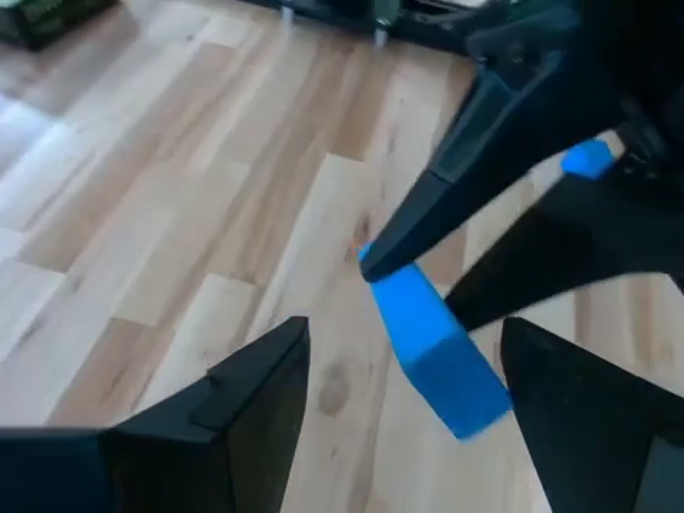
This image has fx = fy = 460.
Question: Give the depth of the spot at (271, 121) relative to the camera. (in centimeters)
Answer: I'd say 42.6 cm.

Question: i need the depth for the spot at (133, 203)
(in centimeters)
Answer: The spot at (133, 203) sits about 36.3 cm away.

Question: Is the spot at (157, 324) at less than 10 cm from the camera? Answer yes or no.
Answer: no

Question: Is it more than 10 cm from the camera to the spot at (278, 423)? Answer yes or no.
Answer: no

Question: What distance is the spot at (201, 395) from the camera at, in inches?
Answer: The depth is 2.7 in.

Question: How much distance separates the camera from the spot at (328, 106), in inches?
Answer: Depth: 17.5 in.

